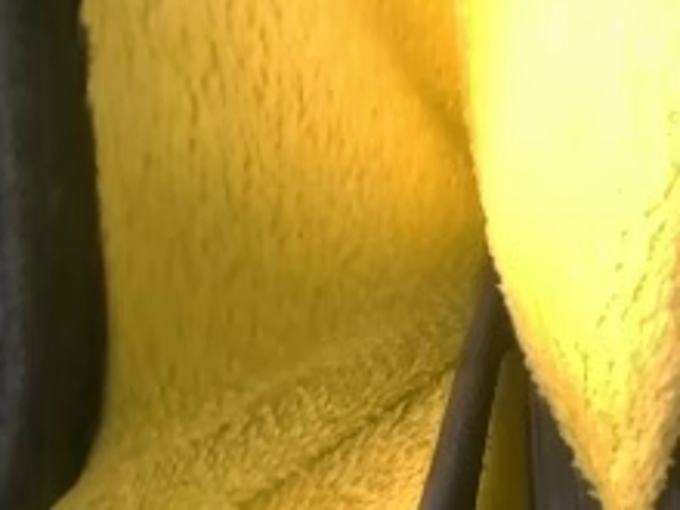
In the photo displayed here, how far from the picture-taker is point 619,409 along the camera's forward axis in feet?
0.29

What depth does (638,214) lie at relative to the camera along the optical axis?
9.1cm

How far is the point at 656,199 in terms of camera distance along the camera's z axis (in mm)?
91

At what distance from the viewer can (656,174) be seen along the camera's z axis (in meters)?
0.09
